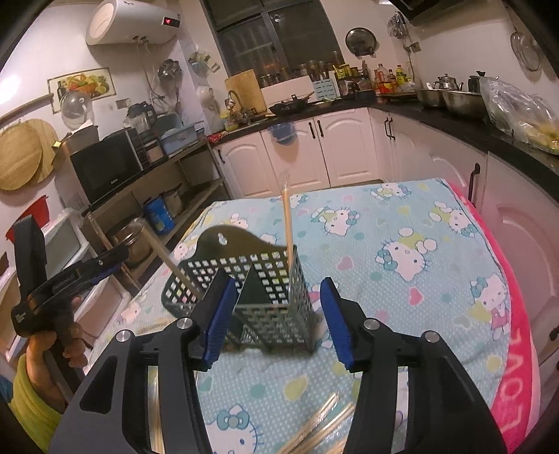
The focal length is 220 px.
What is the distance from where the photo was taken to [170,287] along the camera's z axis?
0.854 feet

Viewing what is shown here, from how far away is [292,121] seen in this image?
140.3 centimetres

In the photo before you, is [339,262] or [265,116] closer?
[339,262]

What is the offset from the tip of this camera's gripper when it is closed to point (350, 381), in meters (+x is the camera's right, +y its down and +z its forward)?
(0.082, 0.137, 0.062)

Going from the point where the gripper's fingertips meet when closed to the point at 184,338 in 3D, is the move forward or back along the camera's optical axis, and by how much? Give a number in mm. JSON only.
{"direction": "back", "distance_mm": 59}

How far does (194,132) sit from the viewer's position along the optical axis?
4.881 ft

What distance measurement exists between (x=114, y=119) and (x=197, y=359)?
172.6 centimetres

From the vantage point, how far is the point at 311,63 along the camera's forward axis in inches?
61.47

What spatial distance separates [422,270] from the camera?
0.279 m

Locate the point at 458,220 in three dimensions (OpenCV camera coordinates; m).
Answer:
(0.371, -0.019, 0.325)

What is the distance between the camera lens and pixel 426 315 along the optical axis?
0.218 meters

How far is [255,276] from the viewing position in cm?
26.7

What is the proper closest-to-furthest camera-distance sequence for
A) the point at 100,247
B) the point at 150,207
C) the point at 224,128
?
the point at 100,247
the point at 150,207
the point at 224,128

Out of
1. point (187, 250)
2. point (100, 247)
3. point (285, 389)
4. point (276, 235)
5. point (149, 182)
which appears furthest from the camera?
point (149, 182)

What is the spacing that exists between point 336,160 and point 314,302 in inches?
56.23

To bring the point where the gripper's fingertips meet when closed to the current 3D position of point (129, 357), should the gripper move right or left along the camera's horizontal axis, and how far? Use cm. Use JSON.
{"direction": "left", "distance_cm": 5.6}

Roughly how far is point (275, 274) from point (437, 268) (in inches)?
10.13

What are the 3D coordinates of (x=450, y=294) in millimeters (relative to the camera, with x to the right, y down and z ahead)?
(247, 92, 224)

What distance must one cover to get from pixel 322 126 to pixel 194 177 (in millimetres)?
1173

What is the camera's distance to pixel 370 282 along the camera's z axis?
302 millimetres

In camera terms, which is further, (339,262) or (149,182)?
(149,182)

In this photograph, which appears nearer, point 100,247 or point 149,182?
point 100,247

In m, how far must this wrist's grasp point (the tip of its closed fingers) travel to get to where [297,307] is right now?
0.091

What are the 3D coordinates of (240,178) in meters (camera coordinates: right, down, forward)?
(-0.313, -0.431, 1.742)

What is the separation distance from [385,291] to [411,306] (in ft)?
0.154

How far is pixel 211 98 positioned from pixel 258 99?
0.460m

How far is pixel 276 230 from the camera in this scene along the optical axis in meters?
0.506
